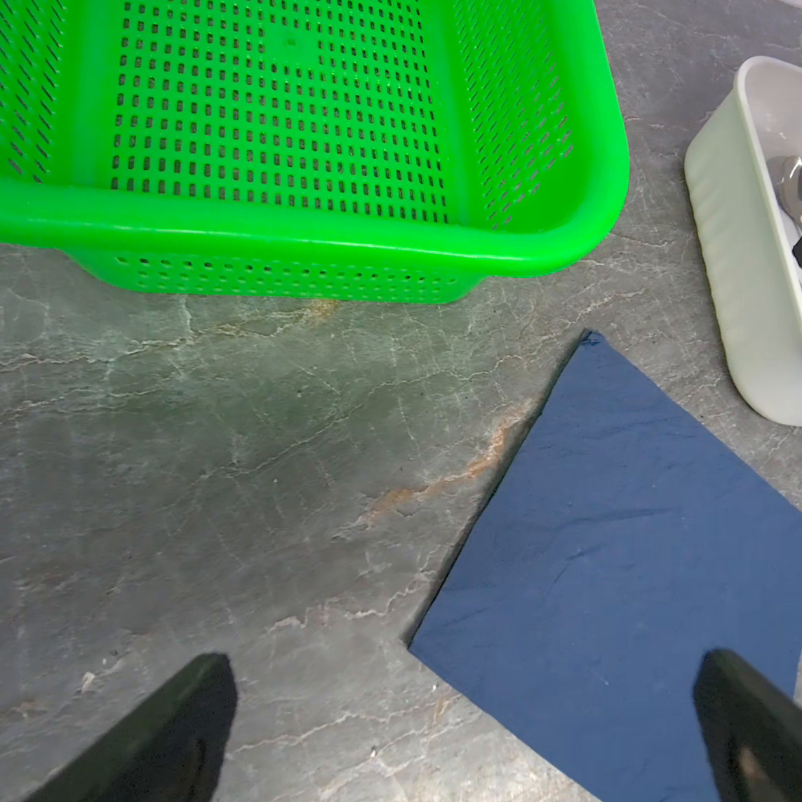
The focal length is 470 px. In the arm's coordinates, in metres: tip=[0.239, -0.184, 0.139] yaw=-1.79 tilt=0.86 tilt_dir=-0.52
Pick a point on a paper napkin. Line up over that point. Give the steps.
Paper napkin: at (611, 567)
Where the gripper would land: (353, 638)
Error right in the picture ≈ 0.134 m
Error up in the picture ≈ 0.029 m
Picture right, in the arm's axes = (cos(yaw), sin(yaw)) = (cos(-1.79), sin(-1.79)) = (-0.217, -0.976)
Picture up, in the arm's axes = (-sin(yaw), cos(yaw)) = (0.976, -0.217)
Move = error right × picture right + error up × picture up = 0.134 × (-0.217, -0.976) + 0.029 × (0.976, -0.217) = (-0.001, -0.137) m
Goal = tip + move = (0.239, -0.184) + (-0.001, -0.137) = (0.238, -0.321) m
Length of the move = √((-0.001)² + (-0.137)²) = 0.137 m
Lined up to begin with (within 0.02 m)? 0.137 ≥ 0.02, so no
